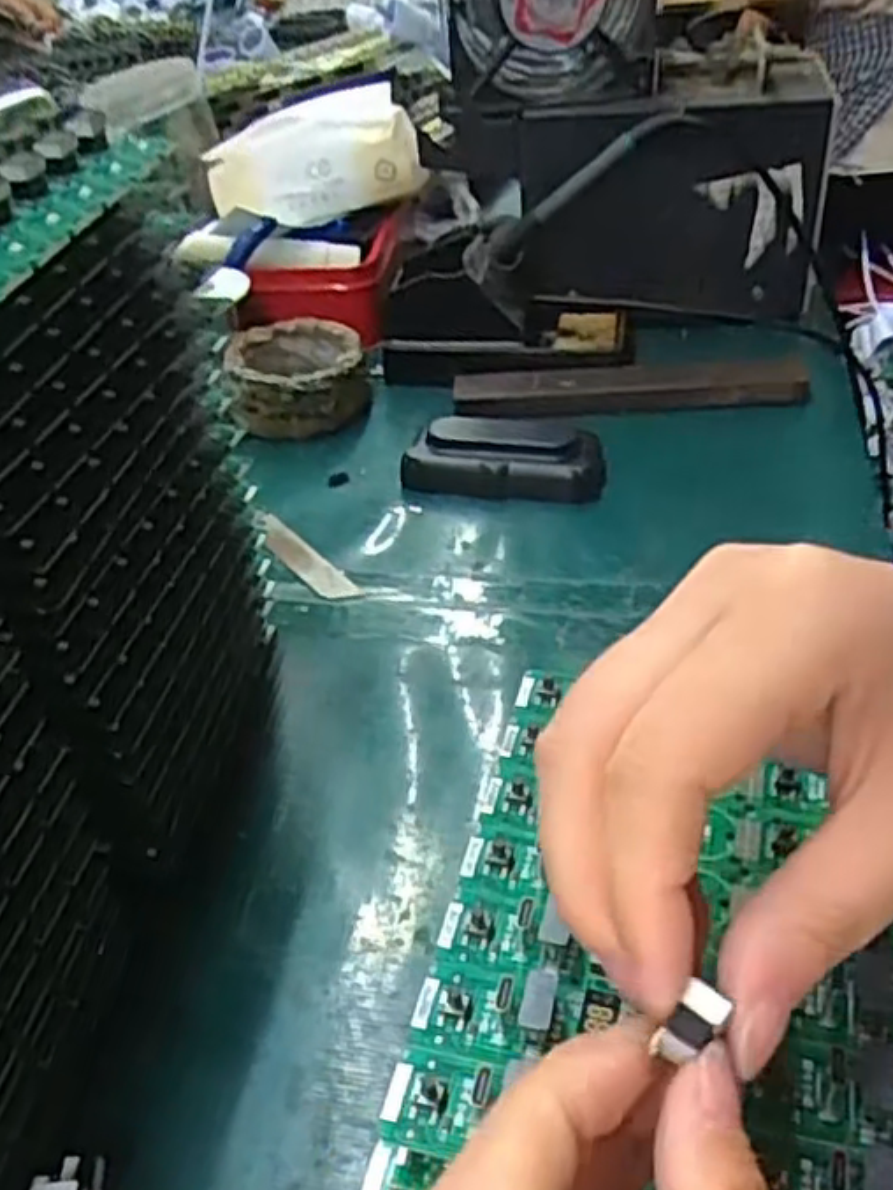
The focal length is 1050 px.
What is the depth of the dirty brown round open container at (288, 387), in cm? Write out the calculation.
Edge pixels: (223, 378), (370, 378)
Real span: about 9.1 cm
Span in pixels = 370 - 223 = 147 px
Depth = focal length * real span / span in pixels = 1050 * 9.1 / 147 = 65.0 cm
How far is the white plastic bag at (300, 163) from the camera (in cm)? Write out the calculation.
Edge pixels: (210, 196), (415, 129)
Real span: about 14.8 cm
Span in pixels = sqrt((415 - 210)^2 + (196 - 129)^2) = 216 px
Depth = focal length * real span / span in pixels = 1050 * 14.8 / 216 = 71.9 cm
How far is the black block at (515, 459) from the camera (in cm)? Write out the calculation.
Edge pixels: (402, 455), (605, 464)
Real span: about 11.3 cm
Span in pixels = sqrt((605 - 402)^2 + (464 - 455)^2) = 203 px
Depth = focal length * real span / span in pixels = 1050 * 11.3 / 203 = 58.4 cm
